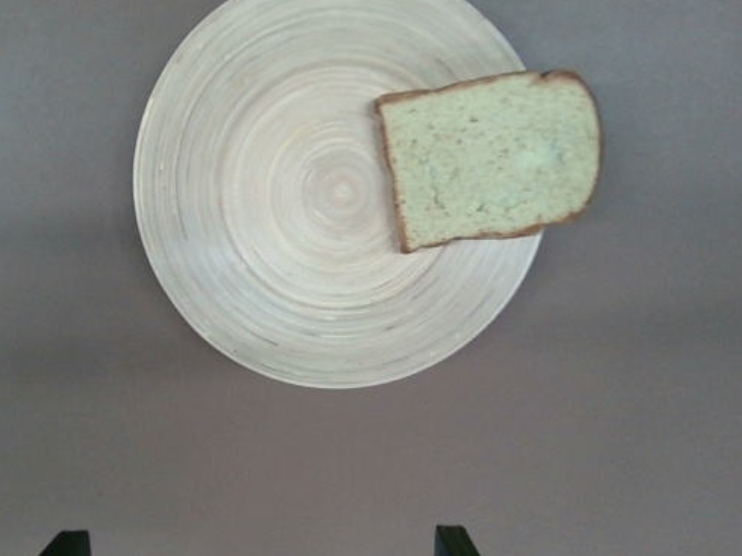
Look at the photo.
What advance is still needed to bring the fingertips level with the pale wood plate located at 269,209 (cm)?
Moving straight along its axis, the tool tip reaches the level of the pale wood plate located at 269,209 after 30.2cm.

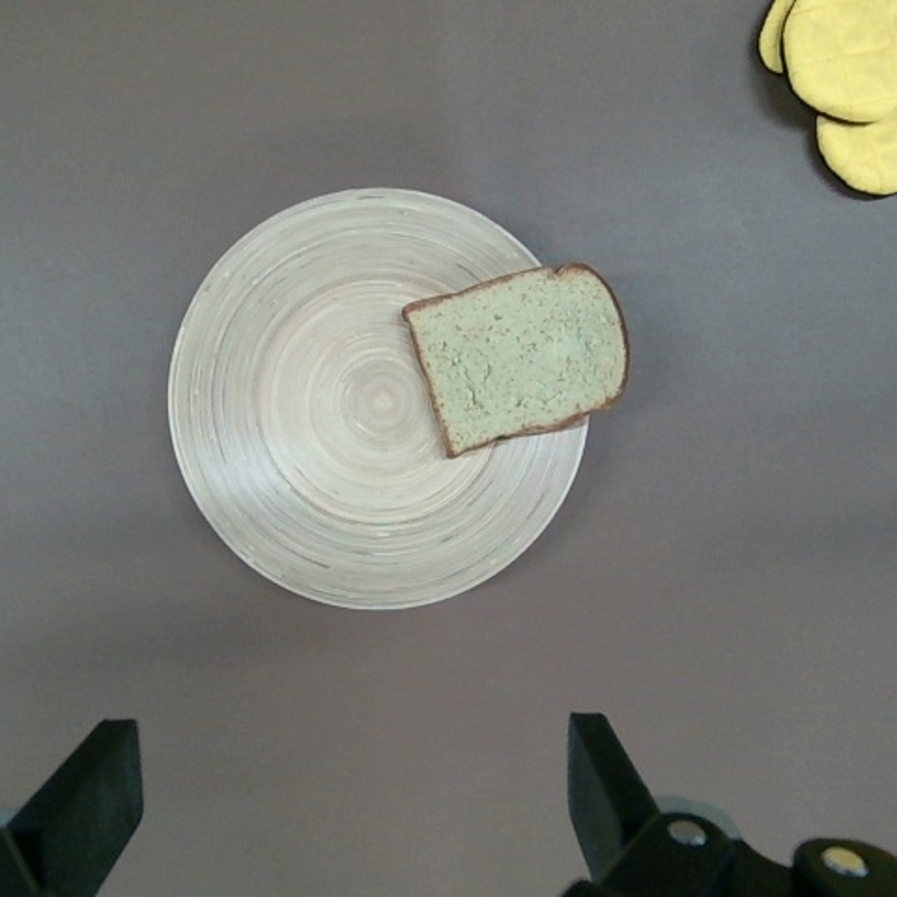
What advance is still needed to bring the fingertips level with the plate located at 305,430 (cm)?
Moving straight along its axis, the tool tip reaches the level of the plate located at 305,430 after 39.2cm.

